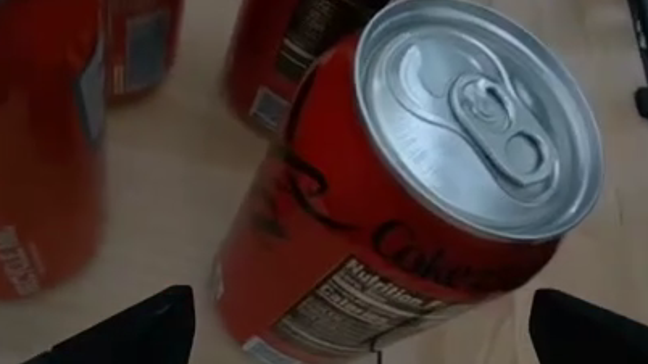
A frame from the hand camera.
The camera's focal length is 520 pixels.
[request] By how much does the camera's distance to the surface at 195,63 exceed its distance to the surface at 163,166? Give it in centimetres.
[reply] 3.3 cm.
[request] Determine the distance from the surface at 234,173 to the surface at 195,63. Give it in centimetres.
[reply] 6.0 cm.
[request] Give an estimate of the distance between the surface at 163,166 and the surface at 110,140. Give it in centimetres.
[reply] 2.4 cm.
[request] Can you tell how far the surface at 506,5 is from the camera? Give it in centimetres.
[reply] 43.0 cm.
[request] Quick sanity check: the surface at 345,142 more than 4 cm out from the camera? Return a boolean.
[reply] True
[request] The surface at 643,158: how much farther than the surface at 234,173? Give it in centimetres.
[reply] 18.1 cm.
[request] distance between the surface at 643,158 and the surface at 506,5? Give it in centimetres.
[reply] 16.1 cm.
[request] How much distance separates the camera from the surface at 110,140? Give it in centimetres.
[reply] 21.3 cm.
